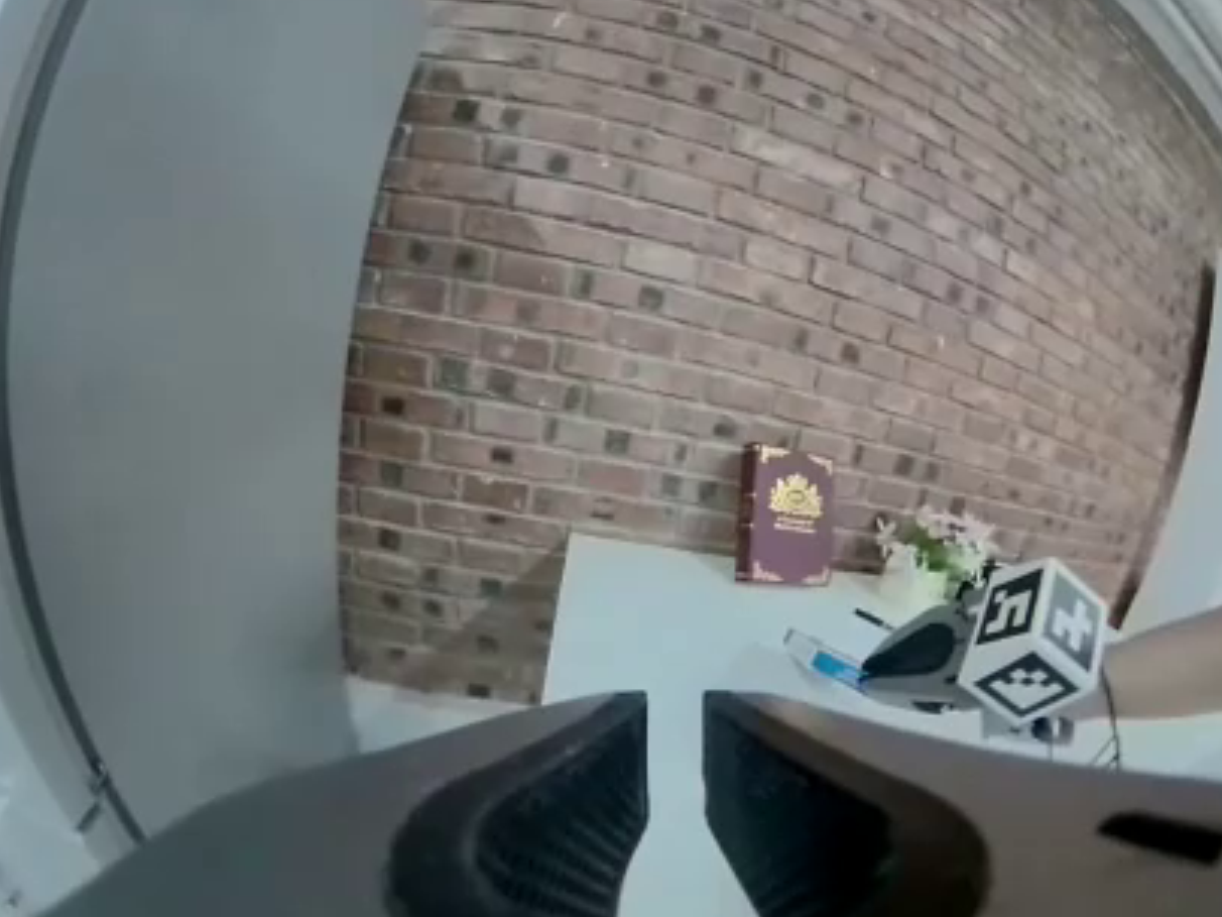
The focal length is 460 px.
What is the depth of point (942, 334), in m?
0.776
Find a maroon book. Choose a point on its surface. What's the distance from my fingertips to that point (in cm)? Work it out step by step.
Where the fingertips would meet: at (694, 667), depth ≈ 11.0 cm
Maroon book: at (787, 488), depth ≈ 71.8 cm
Forward = object depth - fingertip depth = 71.8 - 11.0 = 60.8 cm
Right of the fingertips ≈ 19.3 cm
Down from the fingertips ≈ -0.2 cm
Total distance = √(forward² + right² + down²) = √(60.8² + 19.3² + (-0.2)²) = 63.8 cm
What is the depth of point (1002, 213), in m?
0.737
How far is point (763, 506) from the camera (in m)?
0.700
